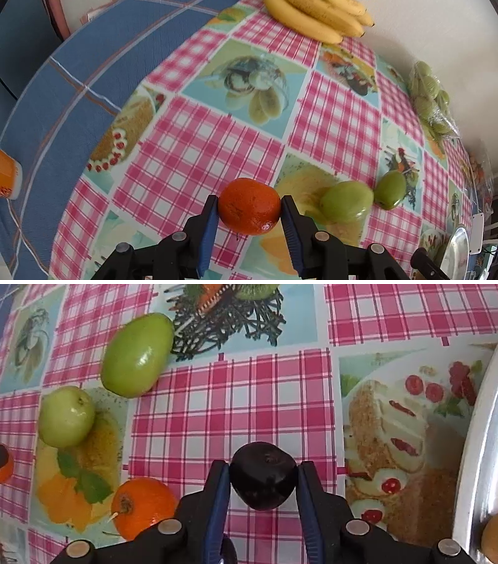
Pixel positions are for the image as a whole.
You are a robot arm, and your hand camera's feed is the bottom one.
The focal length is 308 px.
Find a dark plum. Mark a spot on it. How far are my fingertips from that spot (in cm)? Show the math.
Where the fingertips would meet: at (262, 472), depth ~ 12.9 cm
Dark plum: at (263, 481), depth ~ 11.2 cm
Forward = object depth - fingertip depth = 11.2 - 12.9 = -1.7 cm
Right of the fingertips ~ 0.0 cm
Down from the fingertips ~ -0.2 cm
Total distance = sqrt(forward**2 + right**2 + down**2) = sqrt((-1.7)**2 + 0.0**2 + (-0.2)**2) = 1.7 cm
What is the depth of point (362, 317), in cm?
15.5
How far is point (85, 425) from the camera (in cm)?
17.5
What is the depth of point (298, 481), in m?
0.117
